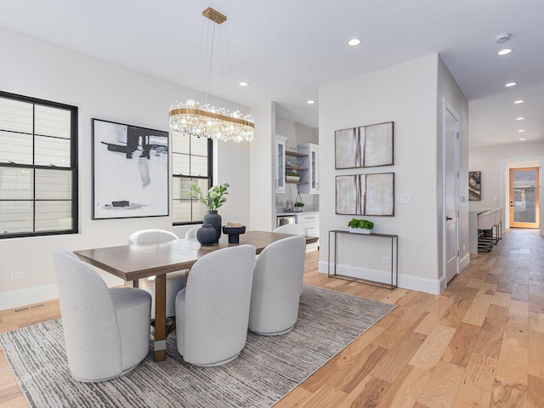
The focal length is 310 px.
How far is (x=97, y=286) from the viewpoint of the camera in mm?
1771

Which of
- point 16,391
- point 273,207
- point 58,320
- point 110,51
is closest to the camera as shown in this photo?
point 16,391

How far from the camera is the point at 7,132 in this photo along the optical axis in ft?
10.4

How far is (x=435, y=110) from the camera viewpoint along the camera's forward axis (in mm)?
3555

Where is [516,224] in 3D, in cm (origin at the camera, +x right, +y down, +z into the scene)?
(866, 74, 1091)

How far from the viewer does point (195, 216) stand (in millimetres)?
4895

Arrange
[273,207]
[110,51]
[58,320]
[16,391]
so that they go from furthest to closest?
1. [273,207]
2. [110,51]
3. [58,320]
4. [16,391]

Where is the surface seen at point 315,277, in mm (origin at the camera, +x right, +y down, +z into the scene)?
(619, 1040, 4355)

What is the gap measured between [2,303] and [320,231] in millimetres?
3824

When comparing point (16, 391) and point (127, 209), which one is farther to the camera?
point (127, 209)

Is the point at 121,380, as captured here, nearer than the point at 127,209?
Yes

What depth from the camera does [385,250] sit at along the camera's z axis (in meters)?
4.01

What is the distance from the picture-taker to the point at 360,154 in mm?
4113

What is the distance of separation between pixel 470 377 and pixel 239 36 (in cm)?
347

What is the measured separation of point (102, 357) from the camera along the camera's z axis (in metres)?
1.85

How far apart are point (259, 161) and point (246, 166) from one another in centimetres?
27

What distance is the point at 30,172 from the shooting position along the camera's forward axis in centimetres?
330

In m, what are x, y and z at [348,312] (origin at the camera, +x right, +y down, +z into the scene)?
(0.75, 1.07, 3.04)

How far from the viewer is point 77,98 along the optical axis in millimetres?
3547

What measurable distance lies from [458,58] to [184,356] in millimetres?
4253

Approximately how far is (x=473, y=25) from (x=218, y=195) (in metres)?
2.92

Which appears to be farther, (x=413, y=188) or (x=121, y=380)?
(x=413, y=188)

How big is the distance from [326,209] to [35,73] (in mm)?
3834
